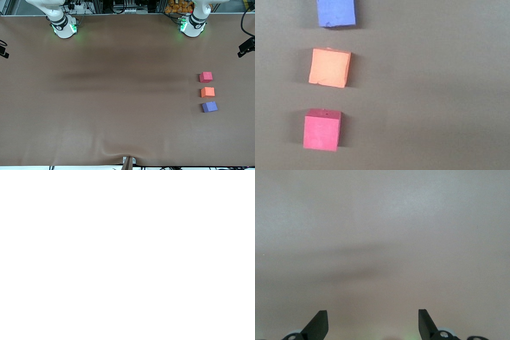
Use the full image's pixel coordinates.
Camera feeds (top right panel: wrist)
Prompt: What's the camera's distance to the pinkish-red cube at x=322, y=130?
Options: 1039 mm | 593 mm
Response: 593 mm

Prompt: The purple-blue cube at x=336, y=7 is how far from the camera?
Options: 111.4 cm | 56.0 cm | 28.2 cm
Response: 56.0 cm

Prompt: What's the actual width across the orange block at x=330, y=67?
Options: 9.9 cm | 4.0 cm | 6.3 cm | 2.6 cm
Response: 6.3 cm

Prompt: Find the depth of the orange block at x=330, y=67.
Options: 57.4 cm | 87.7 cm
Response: 57.4 cm

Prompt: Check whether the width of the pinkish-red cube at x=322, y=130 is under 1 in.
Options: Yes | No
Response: No

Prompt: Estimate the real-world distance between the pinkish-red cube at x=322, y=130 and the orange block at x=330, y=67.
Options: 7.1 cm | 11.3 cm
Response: 11.3 cm

